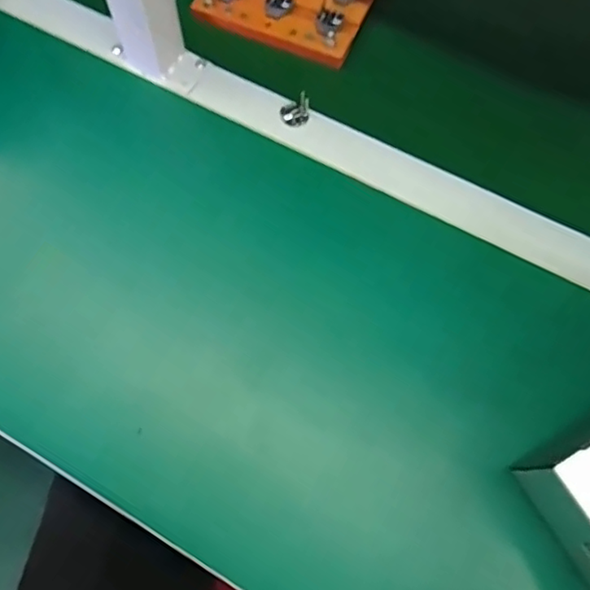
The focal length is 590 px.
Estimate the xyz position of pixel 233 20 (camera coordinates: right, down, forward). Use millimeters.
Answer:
(-55, -247, 519)

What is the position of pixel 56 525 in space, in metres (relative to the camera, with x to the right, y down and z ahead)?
(-0.225, 0.215, 0.565)

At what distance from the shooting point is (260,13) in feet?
1.711

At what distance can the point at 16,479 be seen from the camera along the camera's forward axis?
3.423ft

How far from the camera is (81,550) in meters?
0.548

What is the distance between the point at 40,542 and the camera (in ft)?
1.835

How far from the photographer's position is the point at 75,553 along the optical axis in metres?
0.547

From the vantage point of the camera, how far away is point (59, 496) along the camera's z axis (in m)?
0.579

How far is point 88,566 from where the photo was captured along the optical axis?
53.5 cm

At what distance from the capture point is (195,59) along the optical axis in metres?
0.503

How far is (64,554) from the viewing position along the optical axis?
548 millimetres
